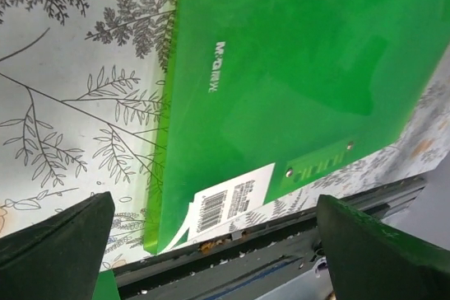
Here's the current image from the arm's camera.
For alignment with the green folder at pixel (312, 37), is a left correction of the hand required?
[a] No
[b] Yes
a

